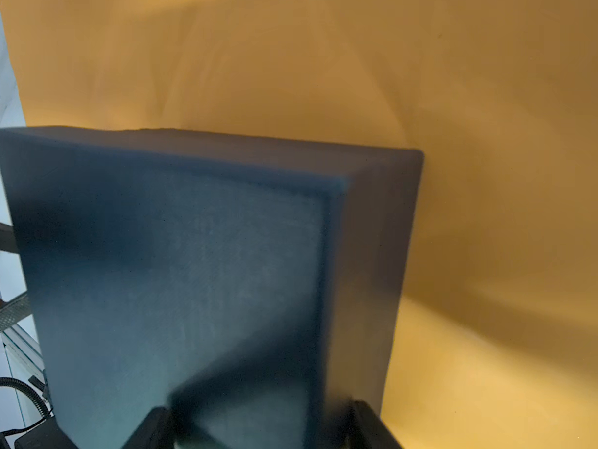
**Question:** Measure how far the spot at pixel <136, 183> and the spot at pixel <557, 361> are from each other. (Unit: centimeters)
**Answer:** 13.2 cm

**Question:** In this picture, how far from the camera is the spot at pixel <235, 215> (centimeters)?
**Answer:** 6.6 cm

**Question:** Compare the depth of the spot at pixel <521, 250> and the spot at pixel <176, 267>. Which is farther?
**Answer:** the spot at pixel <521, 250>

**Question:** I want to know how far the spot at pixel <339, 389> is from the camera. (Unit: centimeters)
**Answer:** 7.6 cm

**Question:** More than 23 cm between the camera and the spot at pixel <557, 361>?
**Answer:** no

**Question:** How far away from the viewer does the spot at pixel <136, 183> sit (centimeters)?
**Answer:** 7.8 cm

